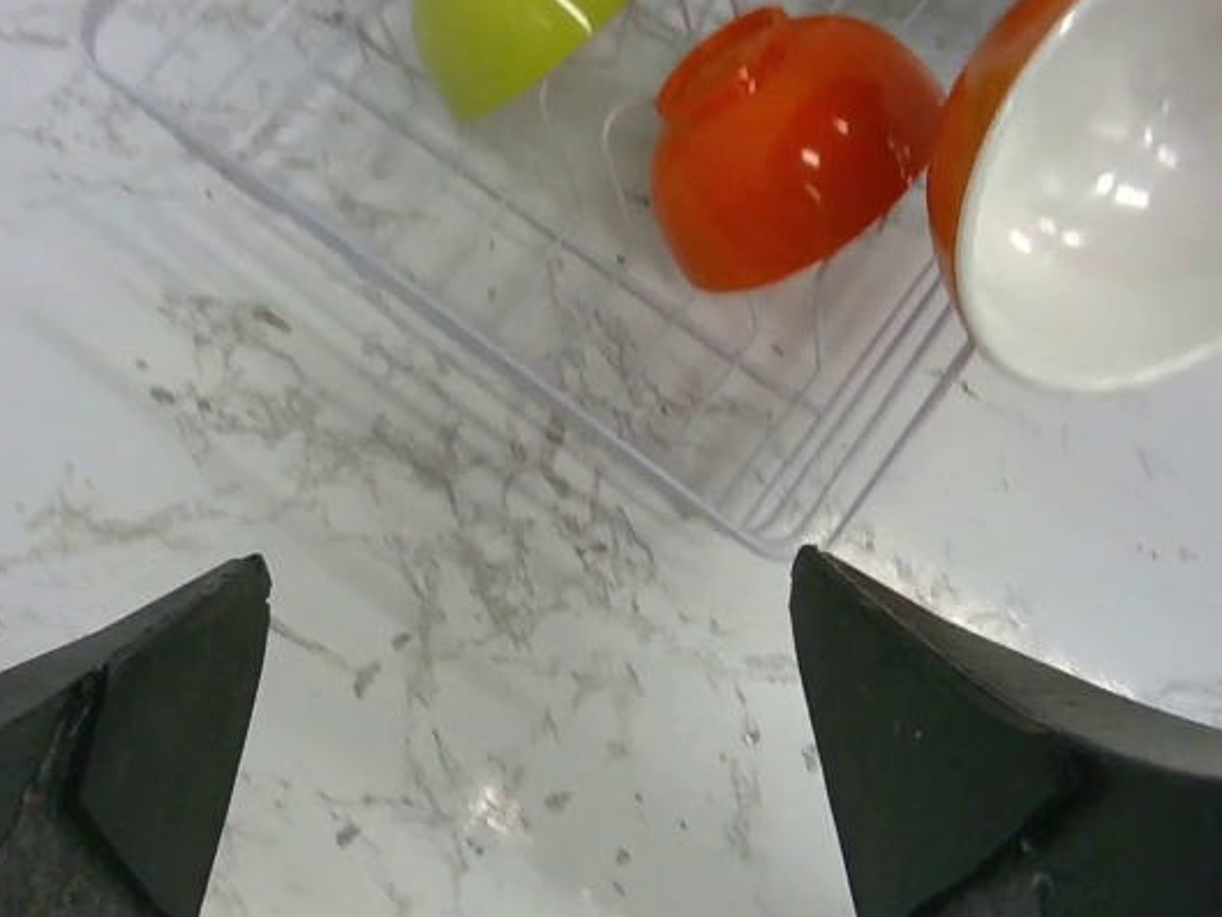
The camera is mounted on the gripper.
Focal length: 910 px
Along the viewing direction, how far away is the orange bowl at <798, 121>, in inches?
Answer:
Looks like 11.5 in.
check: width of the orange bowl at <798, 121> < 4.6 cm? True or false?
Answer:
false
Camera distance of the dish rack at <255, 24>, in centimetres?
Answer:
It's roughly 43.1 cm from the lens.
